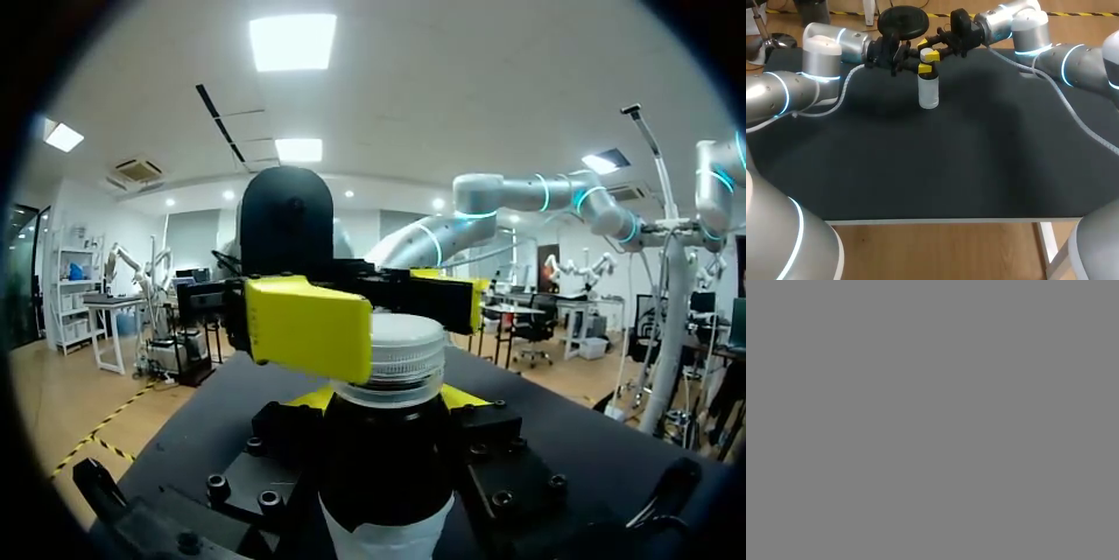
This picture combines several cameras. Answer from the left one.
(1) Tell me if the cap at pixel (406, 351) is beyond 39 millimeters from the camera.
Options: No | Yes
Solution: Yes
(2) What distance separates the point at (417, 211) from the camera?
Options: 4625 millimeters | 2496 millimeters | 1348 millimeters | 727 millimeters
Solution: 4625 millimeters
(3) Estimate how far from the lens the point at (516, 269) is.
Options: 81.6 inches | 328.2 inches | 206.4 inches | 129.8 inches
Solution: 206.4 inches
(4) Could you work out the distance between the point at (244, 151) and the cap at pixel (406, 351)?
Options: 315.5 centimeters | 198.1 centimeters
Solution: 315.5 centimeters
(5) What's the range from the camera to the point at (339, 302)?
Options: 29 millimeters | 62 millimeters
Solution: 62 millimeters
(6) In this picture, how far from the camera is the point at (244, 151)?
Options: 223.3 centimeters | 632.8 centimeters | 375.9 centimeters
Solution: 223.3 centimeters
